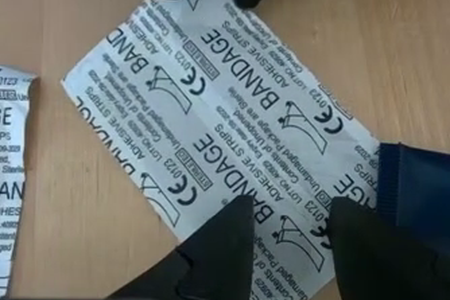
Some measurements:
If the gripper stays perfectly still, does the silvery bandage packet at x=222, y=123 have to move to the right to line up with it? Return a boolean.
true
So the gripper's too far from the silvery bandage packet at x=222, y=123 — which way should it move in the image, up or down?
up
